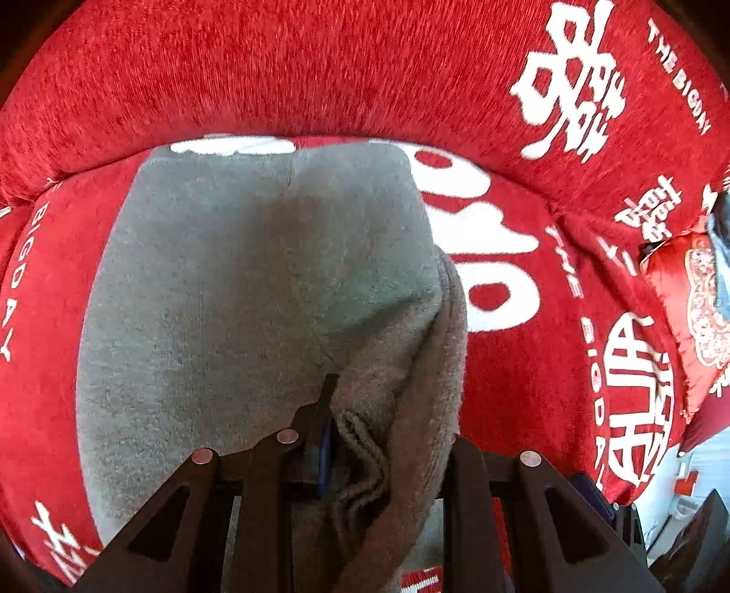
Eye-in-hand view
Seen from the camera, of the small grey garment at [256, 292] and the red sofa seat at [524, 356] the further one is the red sofa seat.
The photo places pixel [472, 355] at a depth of 18.6 centimetres.
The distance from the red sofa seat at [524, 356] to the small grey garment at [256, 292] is 19.6 centimetres.
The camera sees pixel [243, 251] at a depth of 13.4 centimetres.
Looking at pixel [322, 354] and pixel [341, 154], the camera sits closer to pixel [322, 354].
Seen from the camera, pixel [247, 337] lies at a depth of 11.7 centimetres.
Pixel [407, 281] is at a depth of 11.6 centimetres.
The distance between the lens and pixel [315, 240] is 13.1 centimetres.
